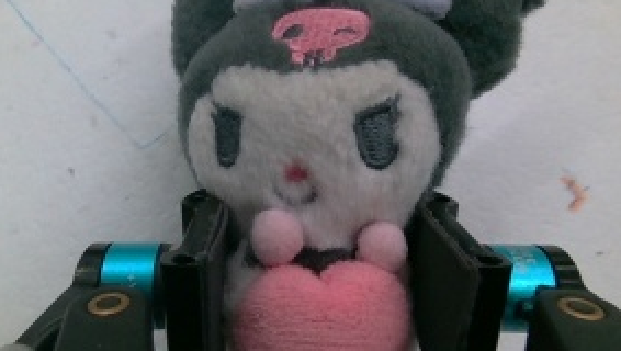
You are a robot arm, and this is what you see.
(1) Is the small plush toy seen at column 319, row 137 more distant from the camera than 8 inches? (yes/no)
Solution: No.
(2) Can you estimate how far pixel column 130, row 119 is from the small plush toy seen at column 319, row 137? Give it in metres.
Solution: 0.097 metres.
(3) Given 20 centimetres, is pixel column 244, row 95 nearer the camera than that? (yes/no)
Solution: Yes.
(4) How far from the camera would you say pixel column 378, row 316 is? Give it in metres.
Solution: 0.078 metres.
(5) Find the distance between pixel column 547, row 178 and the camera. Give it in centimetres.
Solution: 15.5 centimetres.
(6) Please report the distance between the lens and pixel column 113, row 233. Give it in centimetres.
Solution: 14.2 centimetres.
